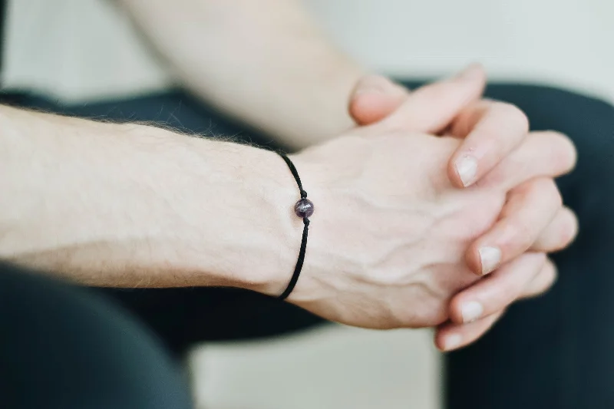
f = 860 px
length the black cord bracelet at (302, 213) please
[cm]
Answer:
6.0 cm or so.
